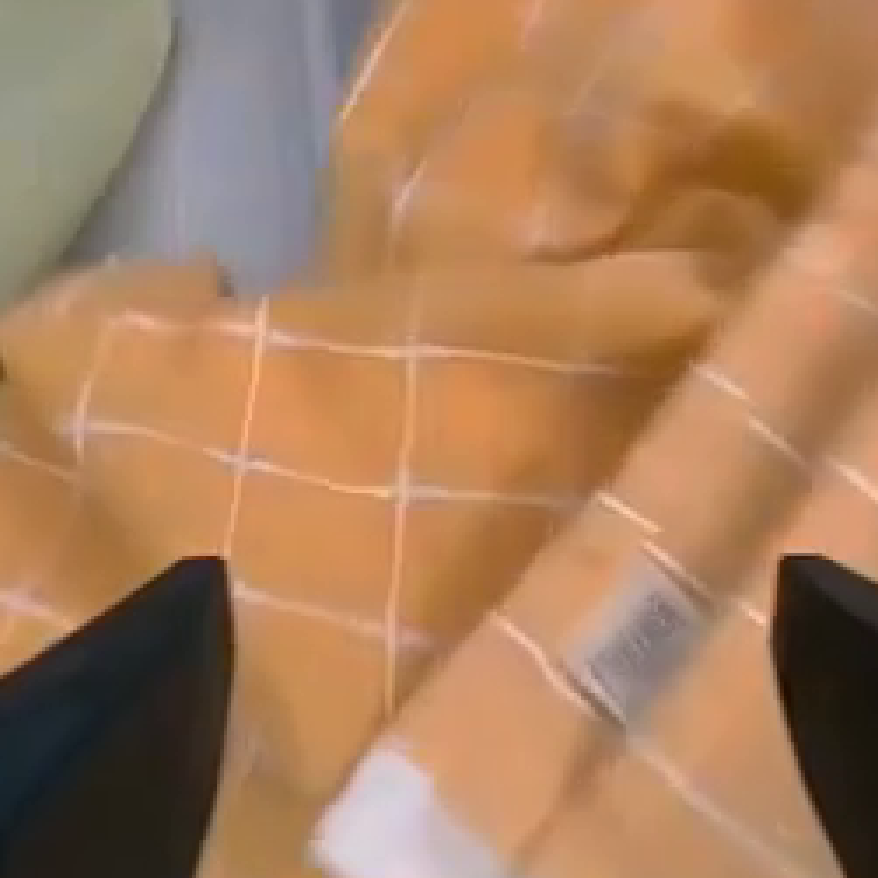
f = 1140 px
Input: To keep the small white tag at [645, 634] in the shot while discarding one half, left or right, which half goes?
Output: Left
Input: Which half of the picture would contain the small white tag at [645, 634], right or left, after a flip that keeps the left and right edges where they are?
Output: Right
